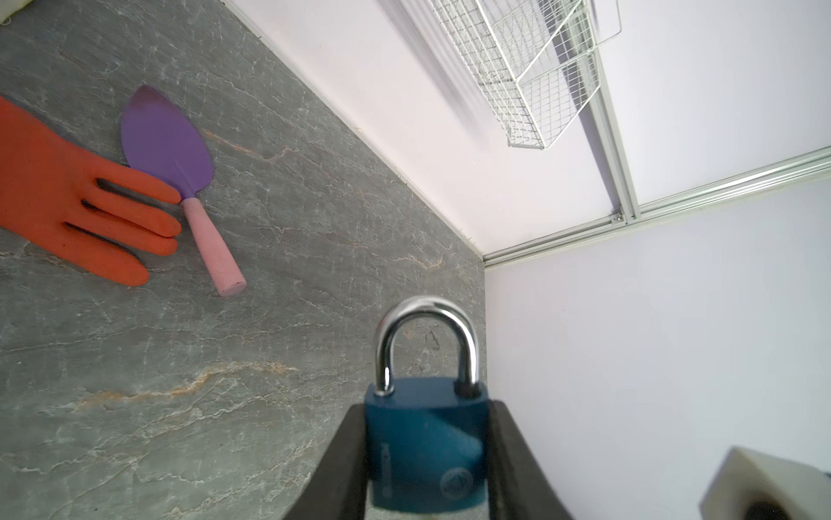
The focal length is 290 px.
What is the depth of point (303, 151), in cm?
45.3
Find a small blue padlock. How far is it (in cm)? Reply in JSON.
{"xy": [428, 414], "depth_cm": 8.1}
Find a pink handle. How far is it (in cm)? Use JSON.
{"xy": [220, 264], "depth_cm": 29.3}
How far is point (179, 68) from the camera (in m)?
0.341
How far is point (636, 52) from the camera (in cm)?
43.4
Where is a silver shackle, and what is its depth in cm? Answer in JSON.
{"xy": [420, 306], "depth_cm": 8.4}
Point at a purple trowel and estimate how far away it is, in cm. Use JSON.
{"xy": [165, 150], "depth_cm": 30.2}
